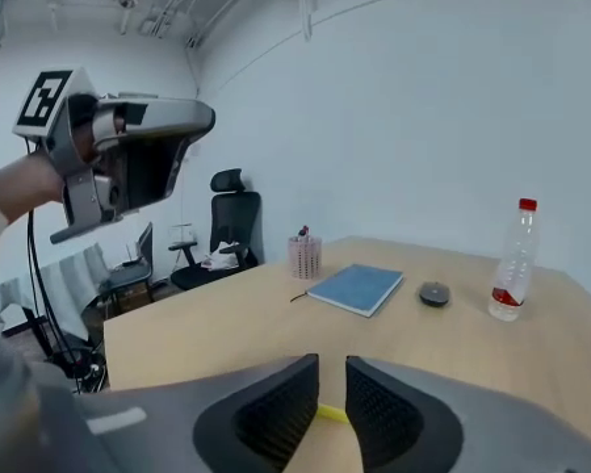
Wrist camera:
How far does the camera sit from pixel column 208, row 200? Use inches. roughly 82.4 inches
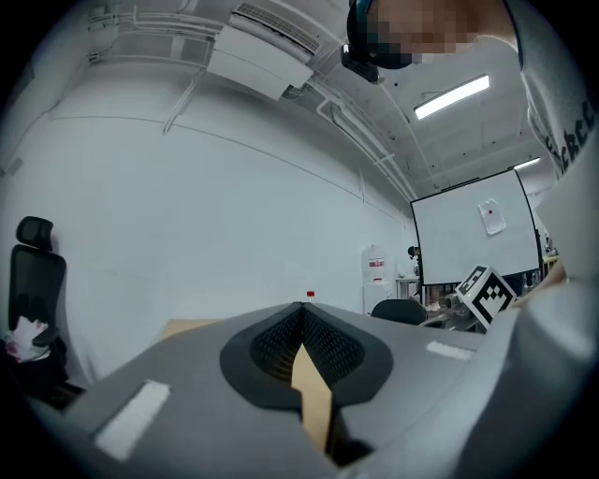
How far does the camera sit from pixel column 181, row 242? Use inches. roughly 27.0 inches
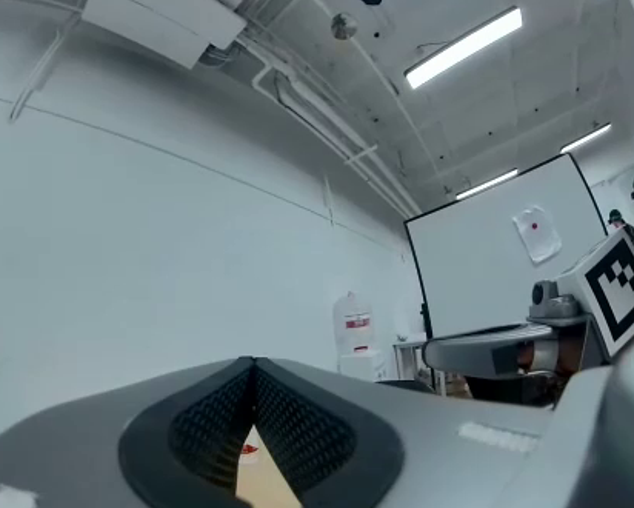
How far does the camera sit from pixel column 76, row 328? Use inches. roughly 20.4 inches
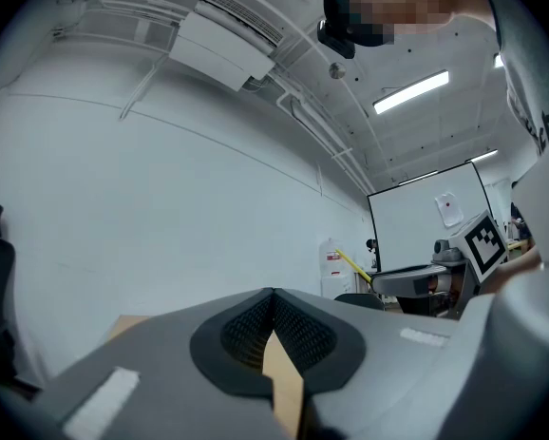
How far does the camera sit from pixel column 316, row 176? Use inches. roughly 88.5 inches
